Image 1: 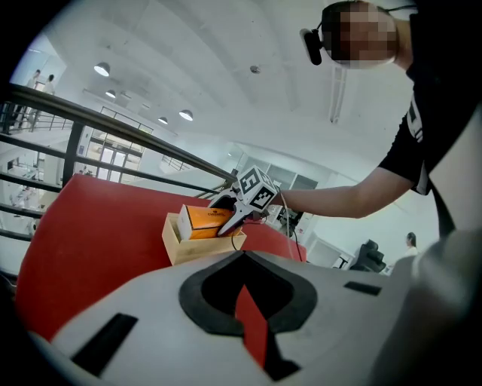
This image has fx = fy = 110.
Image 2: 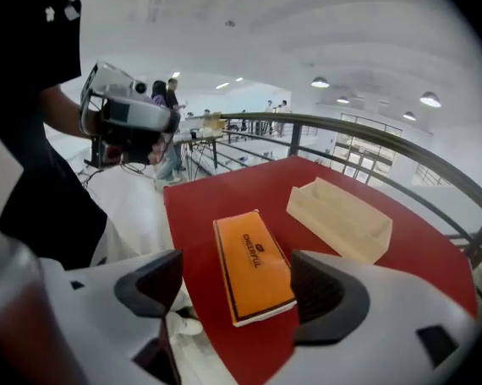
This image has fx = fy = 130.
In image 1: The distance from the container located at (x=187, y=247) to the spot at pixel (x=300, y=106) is 394 cm.
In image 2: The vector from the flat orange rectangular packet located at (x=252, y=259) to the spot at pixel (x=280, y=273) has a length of 4 cm.
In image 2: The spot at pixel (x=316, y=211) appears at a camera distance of 28 cm.
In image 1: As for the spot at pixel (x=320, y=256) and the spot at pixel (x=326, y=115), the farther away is the spot at pixel (x=326, y=115).
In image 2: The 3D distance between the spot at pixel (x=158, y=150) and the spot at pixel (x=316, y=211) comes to 34 cm.
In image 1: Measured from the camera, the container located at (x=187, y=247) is 23 cm away.
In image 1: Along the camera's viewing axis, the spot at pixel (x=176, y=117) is 536 cm out.
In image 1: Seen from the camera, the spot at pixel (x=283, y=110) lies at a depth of 295 cm.
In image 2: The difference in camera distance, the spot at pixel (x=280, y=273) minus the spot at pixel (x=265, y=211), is -22 cm.
